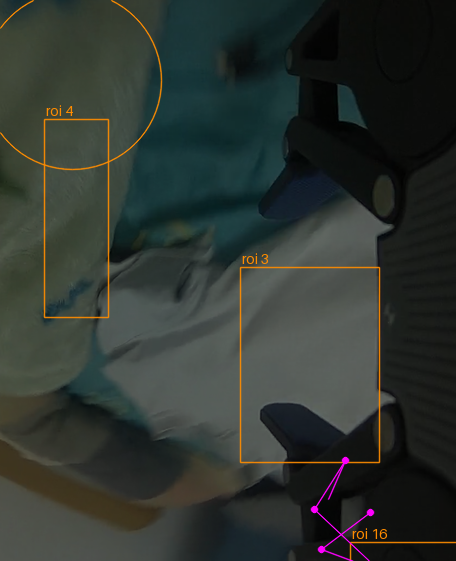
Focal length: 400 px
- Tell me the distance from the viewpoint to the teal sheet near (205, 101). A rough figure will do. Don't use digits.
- Twenty-one centimetres.
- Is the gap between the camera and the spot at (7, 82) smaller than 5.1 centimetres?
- No.
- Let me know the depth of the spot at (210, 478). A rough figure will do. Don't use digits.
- Sixty-nine centimetres.
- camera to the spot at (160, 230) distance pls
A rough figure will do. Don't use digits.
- Twenty-eight centimetres.
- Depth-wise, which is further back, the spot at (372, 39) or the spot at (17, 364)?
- The spot at (17, 364).
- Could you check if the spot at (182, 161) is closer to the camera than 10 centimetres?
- No.
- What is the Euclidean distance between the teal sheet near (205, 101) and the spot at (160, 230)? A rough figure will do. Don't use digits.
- Ten centimetres.
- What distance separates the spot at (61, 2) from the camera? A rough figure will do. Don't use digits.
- Eleven centimetres.
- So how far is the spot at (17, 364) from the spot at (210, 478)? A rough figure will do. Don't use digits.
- Fifty-four centimetres.
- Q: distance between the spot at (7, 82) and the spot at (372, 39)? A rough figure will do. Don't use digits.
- Twelve centimetres.
